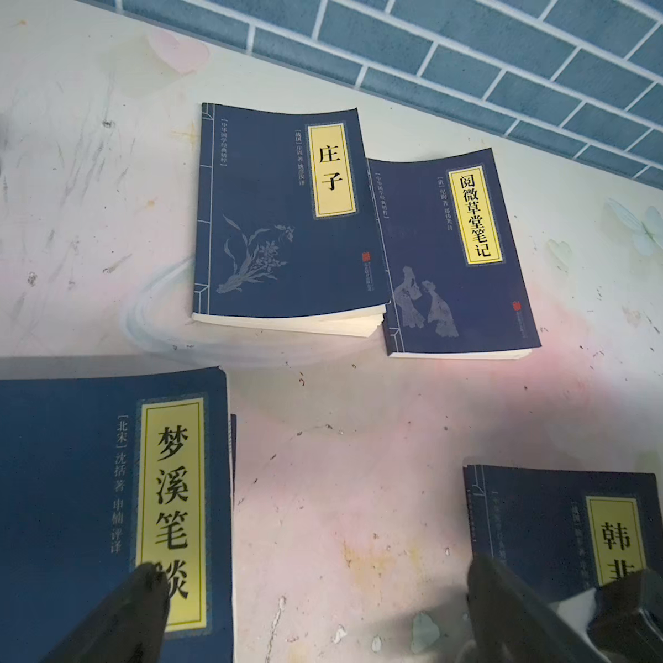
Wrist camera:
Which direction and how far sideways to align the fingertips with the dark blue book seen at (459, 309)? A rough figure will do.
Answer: 5 in to the right
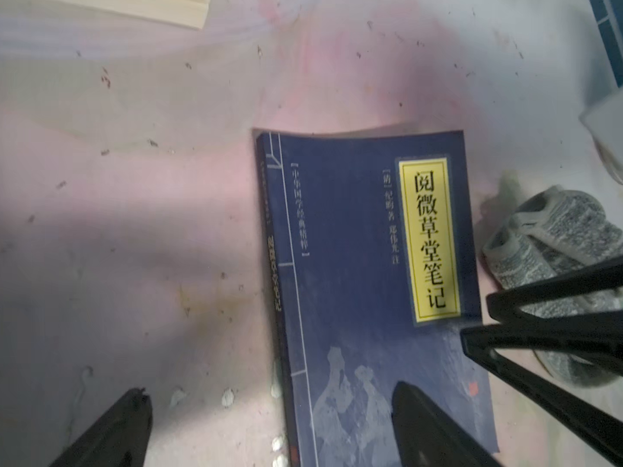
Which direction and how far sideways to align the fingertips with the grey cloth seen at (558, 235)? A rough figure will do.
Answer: 9 in to the right
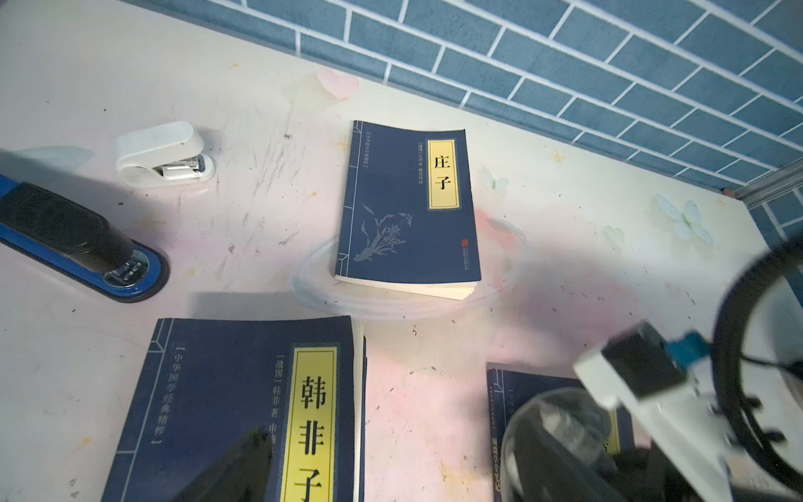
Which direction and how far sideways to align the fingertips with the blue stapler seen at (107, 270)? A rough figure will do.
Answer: 7 in to the left
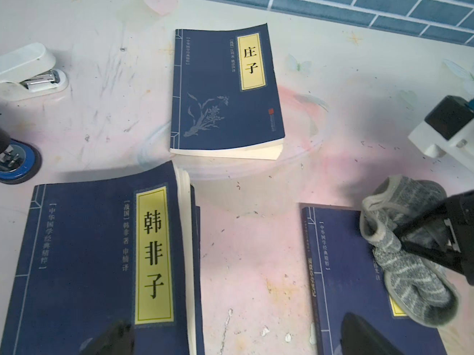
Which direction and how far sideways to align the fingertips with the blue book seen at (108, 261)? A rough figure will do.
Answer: 4 in to the left
